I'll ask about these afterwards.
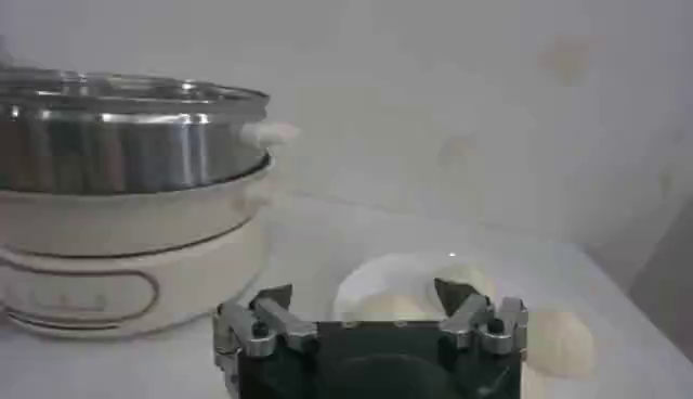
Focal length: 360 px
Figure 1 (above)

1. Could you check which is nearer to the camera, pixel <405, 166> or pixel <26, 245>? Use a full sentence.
For pixel <405, 166> versus pixel <26, 245>, closer to the camera is pixel <26, 245>.
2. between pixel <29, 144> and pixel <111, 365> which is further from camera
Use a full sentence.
Out of pixel <29, 144> and pixel <111, 365>, the one further from the camera is pixel <111, 365>.
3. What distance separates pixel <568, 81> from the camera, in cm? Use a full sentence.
The camera is separated from pixel <568, 81> by 59.8 centimeters.
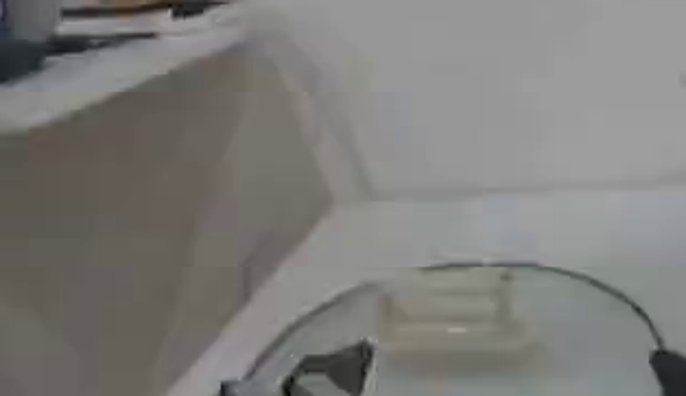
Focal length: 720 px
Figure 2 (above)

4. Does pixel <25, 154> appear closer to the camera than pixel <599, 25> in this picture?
Nope
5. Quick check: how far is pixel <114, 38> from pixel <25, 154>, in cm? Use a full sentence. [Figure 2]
The direct distance between pixel <114, 38> and pixel <25, 154> works out to 29.5 centimeters.
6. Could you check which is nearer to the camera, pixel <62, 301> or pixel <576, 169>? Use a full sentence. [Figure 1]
From the camera's viewpoint, the closer of pixel <62, 301> and pixel <576, 169> is pixel <62, 301>.
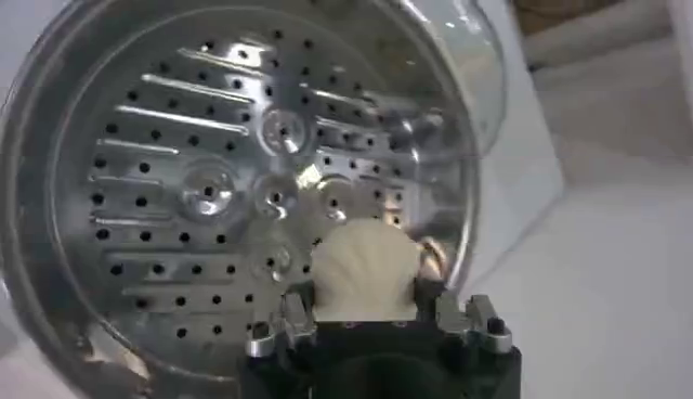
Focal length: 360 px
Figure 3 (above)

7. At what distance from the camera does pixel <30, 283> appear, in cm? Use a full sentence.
Pixel <30, 283> has a depth from the camera of 17.6 centimeters.
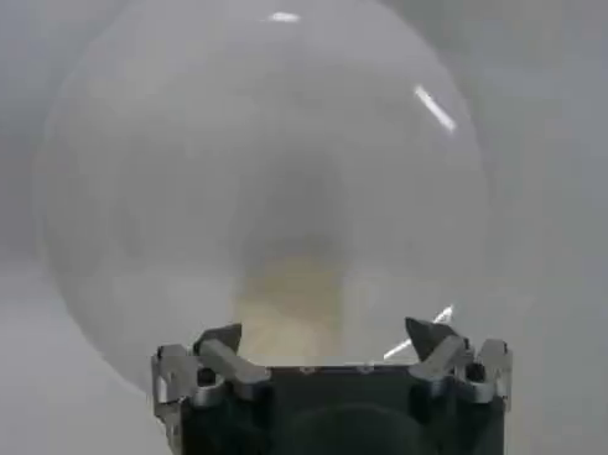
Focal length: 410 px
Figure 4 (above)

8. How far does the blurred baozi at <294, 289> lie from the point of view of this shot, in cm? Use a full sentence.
The camera is separated from the blurred baozi at <294, 289> by 31.0 centimeters.
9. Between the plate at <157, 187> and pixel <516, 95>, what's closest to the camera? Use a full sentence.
Of the plate at <157, 187> and pixel <516, 95>, the one in front from the camera's view is the plate at <157, 187>.
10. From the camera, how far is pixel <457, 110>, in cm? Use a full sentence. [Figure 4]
The z-distance from the camera to pixel <457, 110> is 31.0 centimeters.
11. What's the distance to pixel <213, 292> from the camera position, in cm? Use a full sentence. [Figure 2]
From the lens, pixel <213, 292> is about 92.8 centimeters away.
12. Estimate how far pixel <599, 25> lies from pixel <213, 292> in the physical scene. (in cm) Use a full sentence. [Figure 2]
A string stretched from pixel <213, 292> to pixel <599, 25> would measure 55.5 centimeters.
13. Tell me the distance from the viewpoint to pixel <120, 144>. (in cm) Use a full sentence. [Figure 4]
Along the camera's viewing axis, pixel <120, 144> is 26.9 centimeters out.
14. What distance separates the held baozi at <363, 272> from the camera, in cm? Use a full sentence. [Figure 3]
The range from the camera to the held baozi at <363, 272> is 19.5 centimeters.
